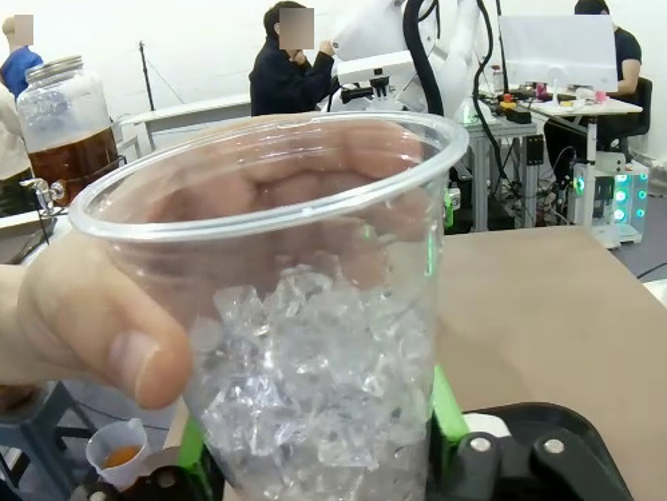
closest to cam between the jar at column 66, row 122 and the spot at pixel column 341, row 452?
1) the spot at pixel column 341, row 452
2) the jar at column 66, row 122
1) the spot at pixel column 341, row 452
Distance from camera to the spot at pixel column 449, row 372 minus distance to the cup at column 320, row 389: what is it?
1) 37.7 cm
2) 61.7 cm
1) 37.7 cm
Is the spot at pixel column 614, row 219 less than 600 cm out from the lens?
1) No
2) Yes
2) Yes
Camera distance of the spot at pixel column 538, row 0?
1) 627.6 cm
2) 335.7 cm
3) 96.0 cm
4) 179.5 cm
2) 335.7 cm
Please give distance of the jar at column 66, row 122 from the cup at column 320, row 389.
1) 163.8 cm
2) 77.7 cm
2) 77.7 cm
